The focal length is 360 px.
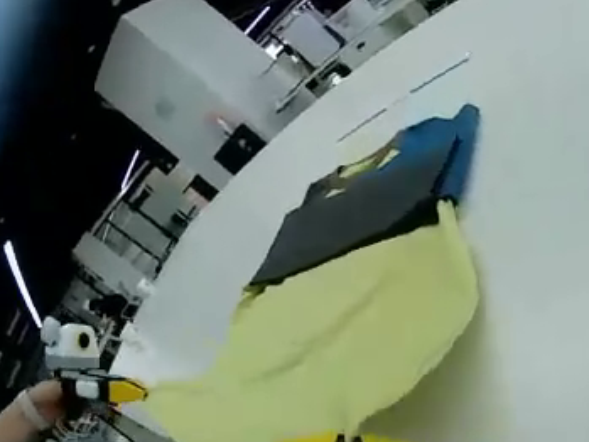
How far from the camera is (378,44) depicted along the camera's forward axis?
2.141 metres

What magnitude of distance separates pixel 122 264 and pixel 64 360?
637.4 centimetres

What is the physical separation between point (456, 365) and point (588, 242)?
105 millimetres

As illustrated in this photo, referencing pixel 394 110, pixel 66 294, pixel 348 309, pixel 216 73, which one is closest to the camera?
pixel 348 309

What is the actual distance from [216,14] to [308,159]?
120.10 inches

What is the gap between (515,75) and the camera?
0.325 m

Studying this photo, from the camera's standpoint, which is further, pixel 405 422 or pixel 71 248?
pixel 71 248

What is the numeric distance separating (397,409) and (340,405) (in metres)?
0.037

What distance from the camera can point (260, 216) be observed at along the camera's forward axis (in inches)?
29.69

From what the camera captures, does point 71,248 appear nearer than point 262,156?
No

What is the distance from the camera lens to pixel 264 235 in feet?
2.092

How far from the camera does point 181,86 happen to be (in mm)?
2796

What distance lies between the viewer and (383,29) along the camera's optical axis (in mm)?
2092

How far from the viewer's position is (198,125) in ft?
9.941

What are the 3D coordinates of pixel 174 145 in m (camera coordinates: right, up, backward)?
(-1.179, 0.750, -3.314)

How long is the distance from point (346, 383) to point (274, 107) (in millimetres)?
2998

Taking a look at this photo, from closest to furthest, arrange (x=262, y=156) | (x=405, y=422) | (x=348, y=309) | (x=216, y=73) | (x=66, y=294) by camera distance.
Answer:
(x=405, y=422)
(x=348, y=309)
(x=262, y=156)
(x=216, y=73)
(x=66, y=294)

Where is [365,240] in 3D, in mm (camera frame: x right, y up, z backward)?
(65, -18, -321)

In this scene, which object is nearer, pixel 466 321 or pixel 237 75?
pixel 466 321

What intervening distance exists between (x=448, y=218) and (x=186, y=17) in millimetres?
3350

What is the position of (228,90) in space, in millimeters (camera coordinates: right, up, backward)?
(-562, 1087, -2789)

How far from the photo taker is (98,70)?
3091 millimetres

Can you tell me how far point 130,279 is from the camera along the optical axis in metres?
6.076
